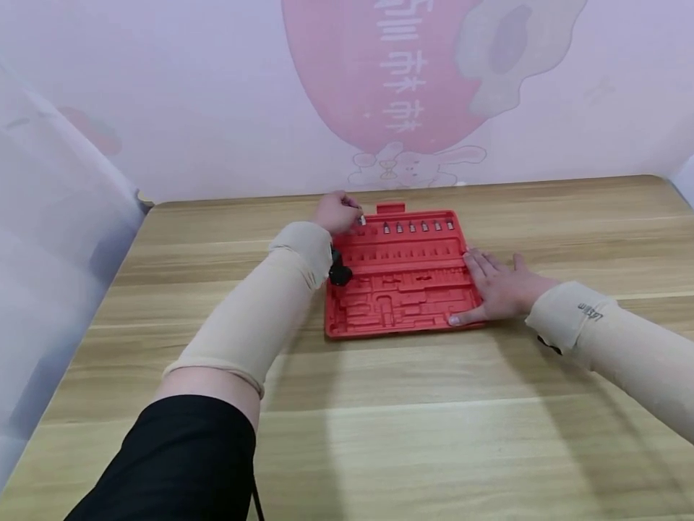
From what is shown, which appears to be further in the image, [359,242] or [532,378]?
[359,242]

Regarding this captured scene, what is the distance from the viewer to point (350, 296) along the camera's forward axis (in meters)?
0.521

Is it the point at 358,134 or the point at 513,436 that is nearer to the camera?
the point at 513,436

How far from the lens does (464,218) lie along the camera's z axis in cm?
60.1

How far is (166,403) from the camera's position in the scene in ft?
0.867

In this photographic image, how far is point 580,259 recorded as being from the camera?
0.523m

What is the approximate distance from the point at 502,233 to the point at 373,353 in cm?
31.0

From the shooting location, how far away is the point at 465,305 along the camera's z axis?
504mm

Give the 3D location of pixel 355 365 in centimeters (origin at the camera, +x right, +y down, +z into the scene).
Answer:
(1.2, 15.6, 46.9)

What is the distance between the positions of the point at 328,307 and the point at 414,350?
13.9 centimetres

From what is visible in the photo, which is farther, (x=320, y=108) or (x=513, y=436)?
(x=320, y=108)

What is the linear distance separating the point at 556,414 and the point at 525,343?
0.328 ft

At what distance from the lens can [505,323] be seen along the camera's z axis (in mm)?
480

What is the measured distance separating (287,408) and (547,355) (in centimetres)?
34.8

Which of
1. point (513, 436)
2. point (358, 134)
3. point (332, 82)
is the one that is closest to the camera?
point (513, 436)

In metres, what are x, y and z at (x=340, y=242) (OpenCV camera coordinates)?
(-0.010, -0.034, 0.598)

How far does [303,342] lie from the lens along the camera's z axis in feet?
1.642

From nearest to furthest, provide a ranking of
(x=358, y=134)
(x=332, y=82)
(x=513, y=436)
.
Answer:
(x=513, y=436), (x=332, y=82), (x=358, y=134)

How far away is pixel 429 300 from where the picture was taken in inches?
20.18

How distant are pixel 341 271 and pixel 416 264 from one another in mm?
132

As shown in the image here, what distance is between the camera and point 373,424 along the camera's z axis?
1.374ft

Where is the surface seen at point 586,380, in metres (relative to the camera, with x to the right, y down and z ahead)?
(0.304, 0.170, 0.420)

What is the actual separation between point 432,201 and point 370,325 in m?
0.303
